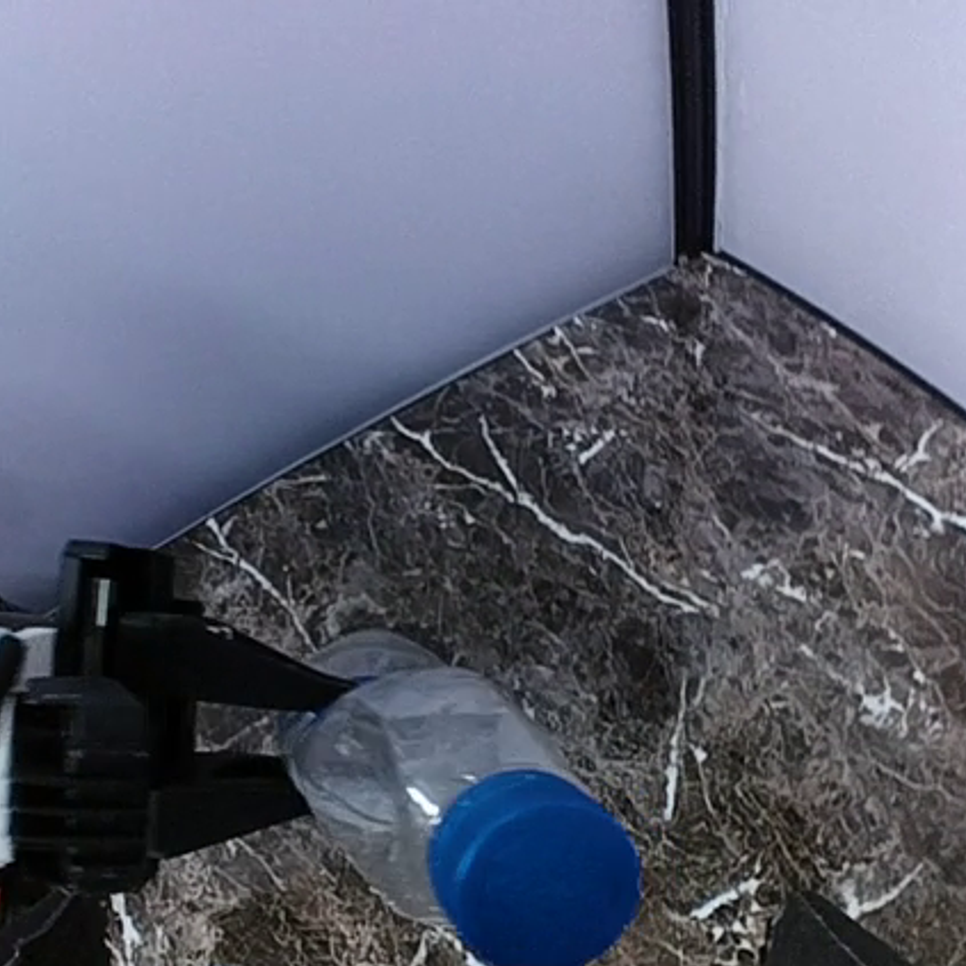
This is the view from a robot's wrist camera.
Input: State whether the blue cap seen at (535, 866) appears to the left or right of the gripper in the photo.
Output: Right.
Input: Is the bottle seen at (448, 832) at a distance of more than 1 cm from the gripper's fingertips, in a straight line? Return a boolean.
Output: True
